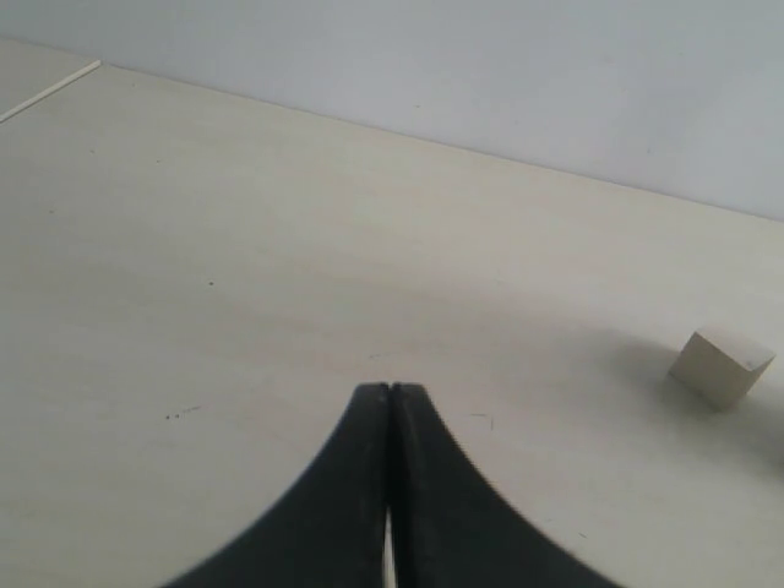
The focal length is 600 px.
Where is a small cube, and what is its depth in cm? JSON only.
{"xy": [719, 364], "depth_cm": 39.6}
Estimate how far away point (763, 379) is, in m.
0.44
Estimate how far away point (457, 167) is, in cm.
63.2
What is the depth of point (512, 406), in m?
0.37
